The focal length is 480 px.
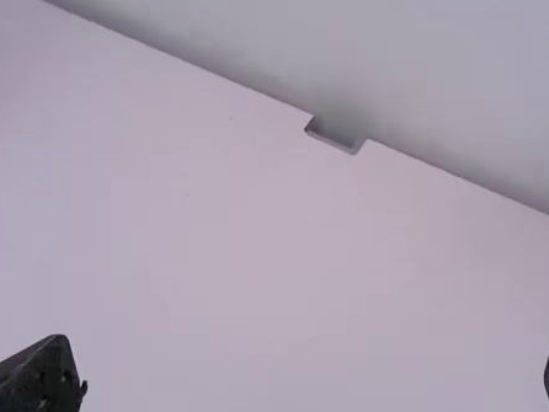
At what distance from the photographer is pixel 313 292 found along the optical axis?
41.6 cm

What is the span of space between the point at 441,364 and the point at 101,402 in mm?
257

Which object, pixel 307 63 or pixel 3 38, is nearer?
pixel 307 63

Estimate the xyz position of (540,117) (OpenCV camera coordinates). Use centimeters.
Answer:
(25.1, -8.3, 43.2)

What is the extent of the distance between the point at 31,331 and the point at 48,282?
0.042m

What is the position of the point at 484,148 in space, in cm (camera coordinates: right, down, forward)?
(21.9, -6.0, 48.7)

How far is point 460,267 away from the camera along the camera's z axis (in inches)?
17.06

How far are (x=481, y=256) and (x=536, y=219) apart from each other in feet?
0.269

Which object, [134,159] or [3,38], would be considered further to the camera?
[3,38]

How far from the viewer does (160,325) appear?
395mm

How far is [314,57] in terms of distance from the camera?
521mm

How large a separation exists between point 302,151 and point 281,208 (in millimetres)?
78

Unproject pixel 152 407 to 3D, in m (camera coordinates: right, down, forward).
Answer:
(-0.087, 0.144, 0.359)

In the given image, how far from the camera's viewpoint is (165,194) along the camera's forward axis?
0.472 meters

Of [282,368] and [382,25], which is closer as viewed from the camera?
[282,368]

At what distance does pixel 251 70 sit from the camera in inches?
22.93

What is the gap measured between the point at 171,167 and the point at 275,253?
0.143 m

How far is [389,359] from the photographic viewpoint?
38.2 cm

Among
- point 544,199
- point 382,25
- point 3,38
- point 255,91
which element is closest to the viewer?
point 382,25

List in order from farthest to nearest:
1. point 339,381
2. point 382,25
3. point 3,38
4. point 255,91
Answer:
point 3,38 > point 255,91 > point 382,25 > point 339,381

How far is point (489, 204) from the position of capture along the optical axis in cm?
47.7

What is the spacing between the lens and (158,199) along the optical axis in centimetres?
46.9

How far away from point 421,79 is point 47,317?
1.307ft
